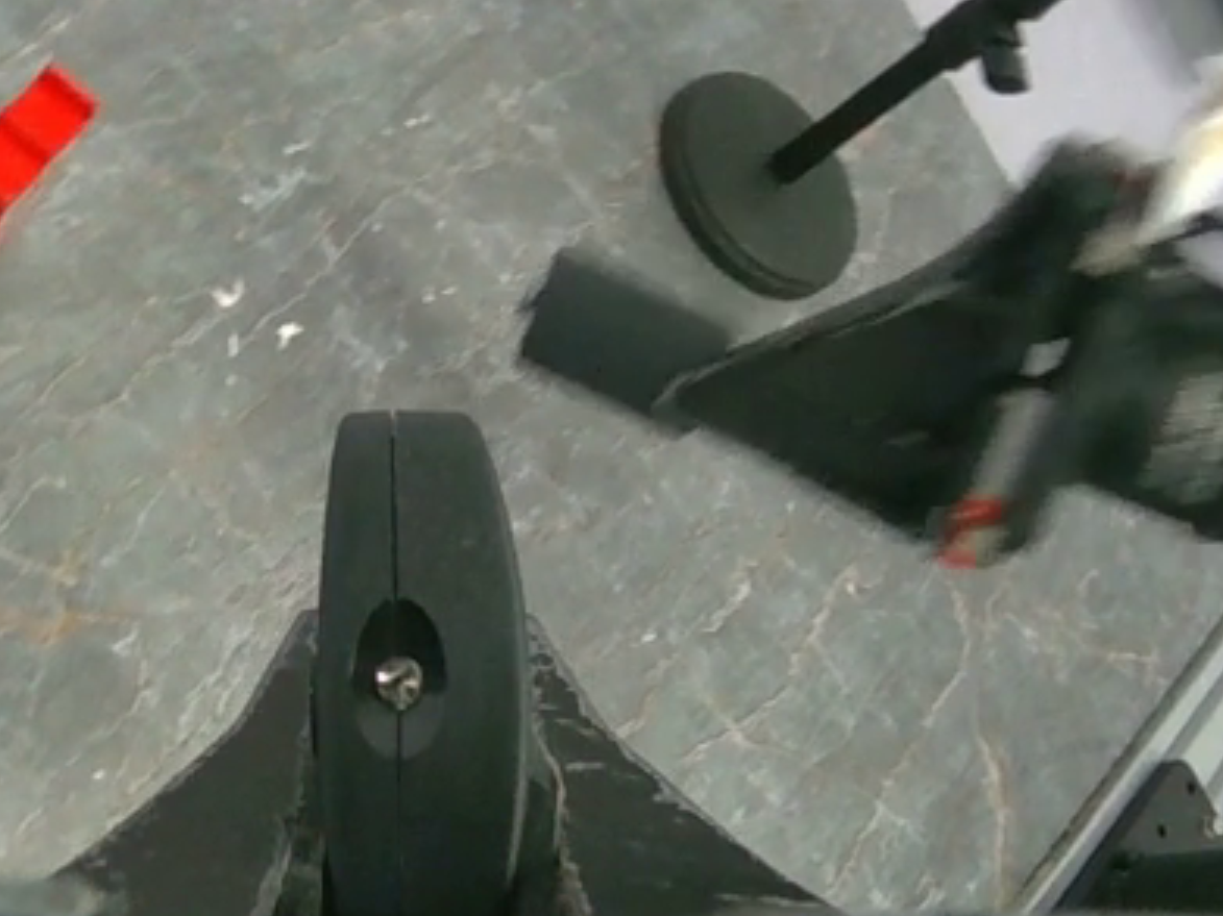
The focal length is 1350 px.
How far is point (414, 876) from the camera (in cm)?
8.5
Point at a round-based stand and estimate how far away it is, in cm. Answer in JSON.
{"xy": [758, 189], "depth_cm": 62.2}
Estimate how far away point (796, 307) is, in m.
0.635
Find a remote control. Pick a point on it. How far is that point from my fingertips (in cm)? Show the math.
Where the fingertips would meet: pixel (426, 648), depth ≈ 14.9 cm
Remote control: pixel (414, 517), depth ≈ 8.8 cm
Ahead = object depth − fingertip depth = 8.8 − 14.9 = -6.1 cm
Right of the fingertips ≈ 0.0 cm
Down from the fingertips ≈ -1.6 cm
Distance = √(ahead² + right² + down²) = √((-6.1)² + 0.0² + (-1.6)²) = 6.3 cm
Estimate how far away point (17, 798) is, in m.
0.375
